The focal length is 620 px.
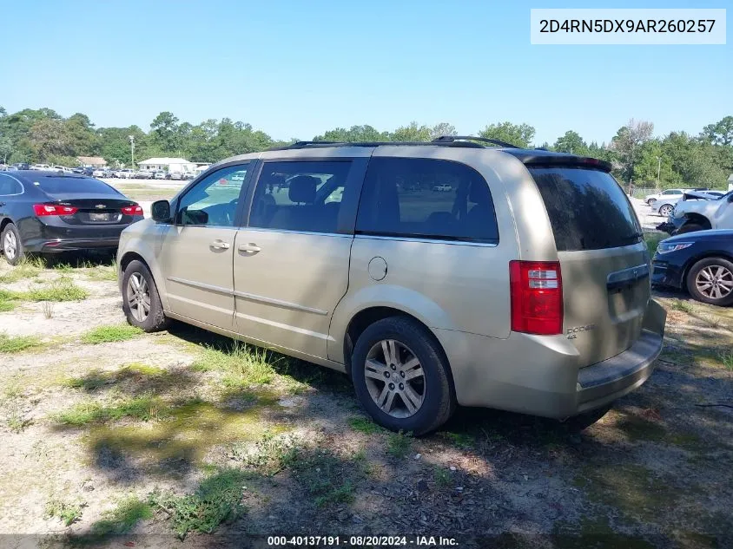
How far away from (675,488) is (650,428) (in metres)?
0.82

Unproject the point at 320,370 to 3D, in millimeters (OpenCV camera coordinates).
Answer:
(-379, 801, 5137)

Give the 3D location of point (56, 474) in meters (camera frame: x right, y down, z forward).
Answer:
(-1.71, 1.11, 3.41)

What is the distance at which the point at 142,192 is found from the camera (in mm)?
41447

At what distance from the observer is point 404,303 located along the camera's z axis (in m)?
3.72

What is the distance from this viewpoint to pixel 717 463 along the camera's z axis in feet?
11.9

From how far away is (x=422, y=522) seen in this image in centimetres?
299

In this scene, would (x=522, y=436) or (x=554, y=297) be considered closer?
(x=554, y=297)

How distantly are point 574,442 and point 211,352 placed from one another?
3.15m

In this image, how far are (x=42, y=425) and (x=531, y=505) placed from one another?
310 centimetres

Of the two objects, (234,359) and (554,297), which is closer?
(554,297)

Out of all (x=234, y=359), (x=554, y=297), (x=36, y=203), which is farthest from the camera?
(x=36, y=203)

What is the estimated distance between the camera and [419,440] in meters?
3.86

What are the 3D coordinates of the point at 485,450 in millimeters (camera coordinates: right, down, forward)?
(717, 1066, 3740)

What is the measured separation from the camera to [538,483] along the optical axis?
3384 mm

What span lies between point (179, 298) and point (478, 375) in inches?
122

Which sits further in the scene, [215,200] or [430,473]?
[215,200]

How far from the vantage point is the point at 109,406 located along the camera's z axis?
433 centimetres

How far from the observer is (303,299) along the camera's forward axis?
14.4 feet

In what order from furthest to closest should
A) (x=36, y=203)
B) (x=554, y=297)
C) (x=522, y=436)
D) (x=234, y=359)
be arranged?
(x=36, y=203) → (x=234, y=359) → (x=522, y=436) → (x=554, y=297)

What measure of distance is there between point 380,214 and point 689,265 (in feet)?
19.2

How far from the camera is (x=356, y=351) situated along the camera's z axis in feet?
13.4

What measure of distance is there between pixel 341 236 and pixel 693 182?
75186 millimetres
